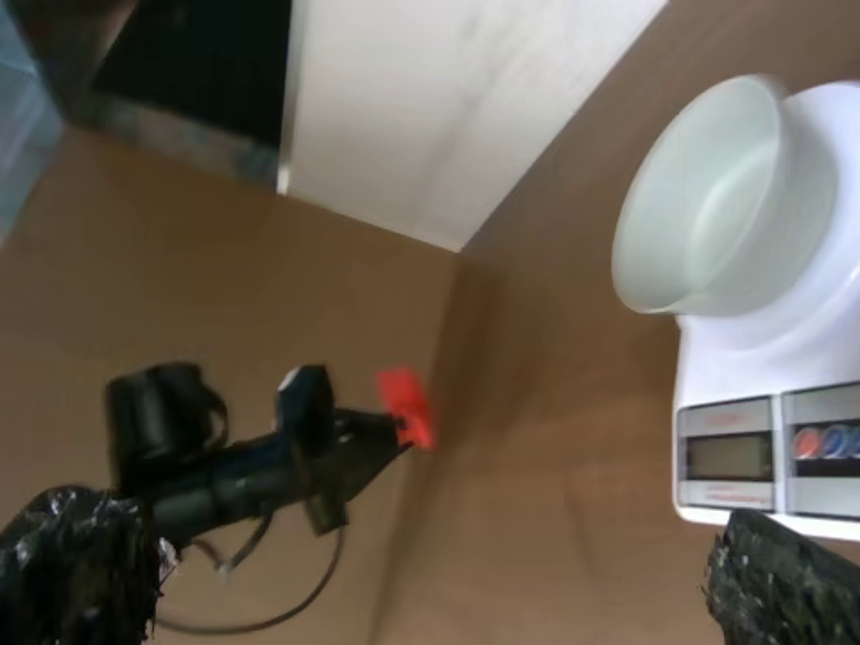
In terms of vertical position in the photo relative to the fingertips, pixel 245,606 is further down.
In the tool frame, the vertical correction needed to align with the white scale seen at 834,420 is 0.069 metres down.
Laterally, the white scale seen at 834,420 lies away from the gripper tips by 0.165 metres right.
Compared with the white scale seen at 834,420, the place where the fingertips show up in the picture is lower.
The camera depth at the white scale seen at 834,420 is 0.245 metres.
